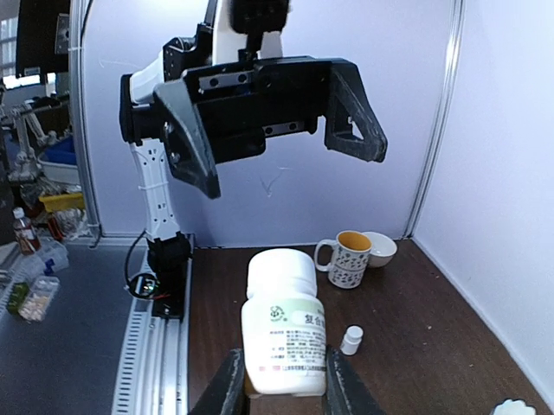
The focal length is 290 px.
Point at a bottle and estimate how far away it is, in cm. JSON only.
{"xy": [283, 315], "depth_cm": 8.6}
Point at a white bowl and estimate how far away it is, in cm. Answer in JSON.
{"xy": [383, 246], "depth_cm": 77.5}
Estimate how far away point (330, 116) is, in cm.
20.9
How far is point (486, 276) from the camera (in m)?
0.64
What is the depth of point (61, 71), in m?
0.61
